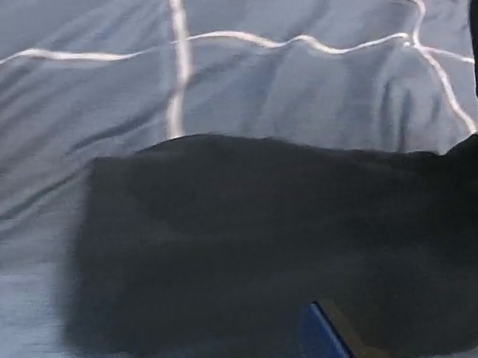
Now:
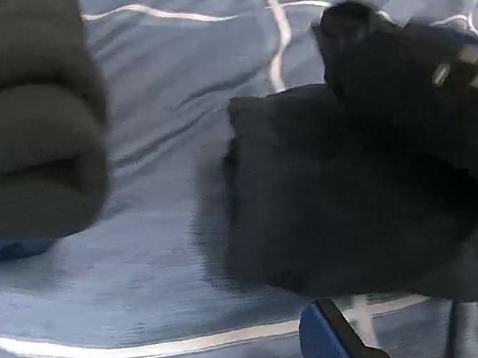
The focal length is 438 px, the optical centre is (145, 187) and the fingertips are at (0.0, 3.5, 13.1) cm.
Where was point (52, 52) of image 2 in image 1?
out of view
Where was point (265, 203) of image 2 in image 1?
[111, 272]
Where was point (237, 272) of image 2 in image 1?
[82, 341]
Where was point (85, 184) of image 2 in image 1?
out of view
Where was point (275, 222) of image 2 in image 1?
[118, 291]
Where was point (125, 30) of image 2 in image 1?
[25, 74]
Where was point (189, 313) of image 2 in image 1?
out of view
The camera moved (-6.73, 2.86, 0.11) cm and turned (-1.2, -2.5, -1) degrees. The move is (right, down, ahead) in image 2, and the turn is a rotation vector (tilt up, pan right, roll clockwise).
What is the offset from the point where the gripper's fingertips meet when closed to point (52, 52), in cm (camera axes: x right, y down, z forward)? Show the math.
In image 1: out of view, so can't triangulate
Depth: about 13.9 cm
Right of the camera: about -3.1 cm
Down from the camera: about -4.5 cm
From the fingertips = (right, down, depth) - fingertips = (-3.1, -4.5, 13.9) - (0.0, 3.5, 13.1) = (-3.1, -8.0, 0.8) cm
Between the fingers? no
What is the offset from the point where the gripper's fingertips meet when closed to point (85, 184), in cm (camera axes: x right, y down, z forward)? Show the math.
In image 1: out of view, so can't triangulate
Depth: about 13.9 cm
Right of the camera = (x - centre x) * depth / focal length = (85 - 145) * 13.9 / 438 = -1.9 cm
Down from the camera = (y - centre y) * depth / focal length = (184 - 187) * 13.9 / 438 = -0.1 cm
From the fingertips = (right, down, depth) - fingertips = (-1.9, -0.1, 13.9) - (0.0, 3.5, 13.1) = (-1.9, -3.6, 0.8) cm
Between the fingers? no
